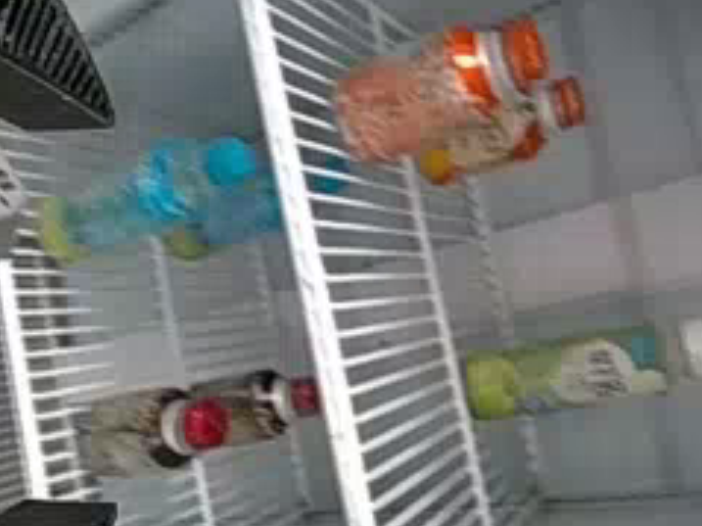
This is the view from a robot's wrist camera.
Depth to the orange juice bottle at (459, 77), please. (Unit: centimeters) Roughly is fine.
38 cm

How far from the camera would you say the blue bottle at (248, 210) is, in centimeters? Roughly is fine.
57 cm

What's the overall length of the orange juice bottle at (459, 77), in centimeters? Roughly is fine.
13 cm

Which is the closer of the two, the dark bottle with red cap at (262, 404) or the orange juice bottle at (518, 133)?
the orange juice bottle

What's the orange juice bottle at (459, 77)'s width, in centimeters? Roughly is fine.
6 cm

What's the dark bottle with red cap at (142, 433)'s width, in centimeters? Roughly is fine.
6 cm

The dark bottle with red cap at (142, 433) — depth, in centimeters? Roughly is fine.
48 cm

